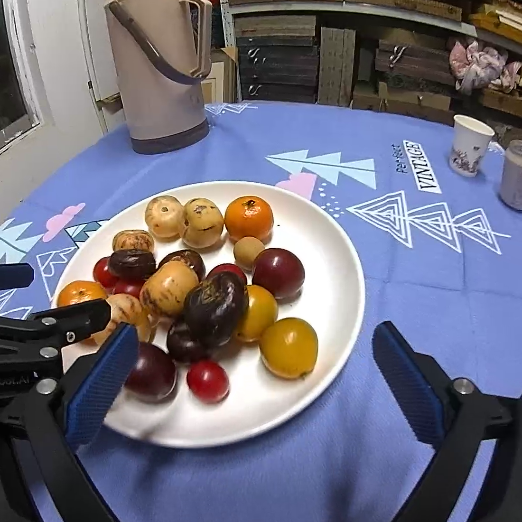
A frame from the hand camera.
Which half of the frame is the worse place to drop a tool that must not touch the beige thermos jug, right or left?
left
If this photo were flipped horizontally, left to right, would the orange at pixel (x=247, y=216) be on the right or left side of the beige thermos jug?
left
